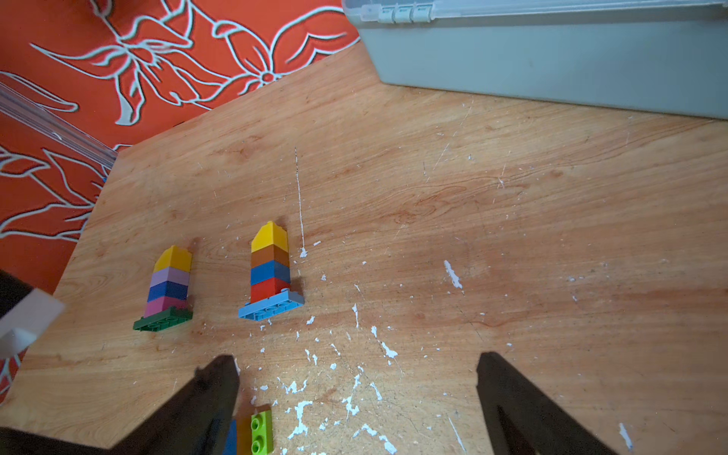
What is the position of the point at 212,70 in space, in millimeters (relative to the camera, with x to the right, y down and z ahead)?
(-301, -295, 534)

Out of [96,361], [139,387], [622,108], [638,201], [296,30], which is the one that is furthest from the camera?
[296,30]

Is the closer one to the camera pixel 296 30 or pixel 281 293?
pixel 281 293

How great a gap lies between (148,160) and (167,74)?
187 millimetres

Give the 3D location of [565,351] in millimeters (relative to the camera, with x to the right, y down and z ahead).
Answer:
(160, 93, 195)

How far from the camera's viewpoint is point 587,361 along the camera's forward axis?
0.617 feet

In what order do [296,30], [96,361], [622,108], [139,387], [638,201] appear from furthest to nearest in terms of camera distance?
[296,30] → [96,361] → [139,387] → [622,108] → [638,201]

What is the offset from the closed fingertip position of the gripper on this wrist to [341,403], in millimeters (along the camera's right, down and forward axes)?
(-14, 106, 141)

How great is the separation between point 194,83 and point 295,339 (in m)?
0.56

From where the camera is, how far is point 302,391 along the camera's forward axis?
0.25m

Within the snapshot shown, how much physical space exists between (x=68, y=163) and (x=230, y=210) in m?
0.56

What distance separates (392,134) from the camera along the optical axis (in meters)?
0.35

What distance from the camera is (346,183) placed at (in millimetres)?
344

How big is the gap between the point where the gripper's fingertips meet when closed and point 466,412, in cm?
16.4

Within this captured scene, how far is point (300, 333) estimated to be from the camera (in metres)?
0.28

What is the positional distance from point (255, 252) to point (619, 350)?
1.120 feet

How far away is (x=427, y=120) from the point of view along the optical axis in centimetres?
33.8

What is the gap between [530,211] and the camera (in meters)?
0.24

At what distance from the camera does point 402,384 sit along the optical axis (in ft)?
0.74

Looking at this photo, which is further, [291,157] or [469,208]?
[291,157]

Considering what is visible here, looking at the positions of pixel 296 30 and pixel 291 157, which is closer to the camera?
pixel 291 157

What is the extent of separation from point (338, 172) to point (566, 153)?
0.843 ft

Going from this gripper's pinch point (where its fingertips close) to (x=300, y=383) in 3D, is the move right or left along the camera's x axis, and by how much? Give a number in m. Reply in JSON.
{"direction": "left", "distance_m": 0.057}

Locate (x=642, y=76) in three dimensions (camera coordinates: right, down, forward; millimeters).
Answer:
(249, -117, 220)

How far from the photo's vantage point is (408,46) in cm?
30.2

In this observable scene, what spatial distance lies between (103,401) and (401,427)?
406mm

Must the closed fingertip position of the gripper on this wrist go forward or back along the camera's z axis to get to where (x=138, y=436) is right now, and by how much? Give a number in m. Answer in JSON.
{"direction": "back", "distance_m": 0.034}
